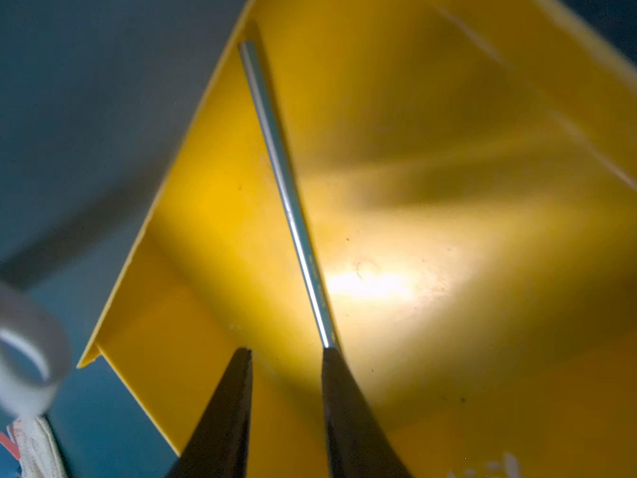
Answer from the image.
The pulled-out yellow drawer at (519, 195) sideways from the fingers: how far? I need it in m.
right: 0.075 m
How far ahead, along the approach direction, is the pulled-out yellow drawer at (519, 195) from the gripper fingers? I need it in m.
0.034 m
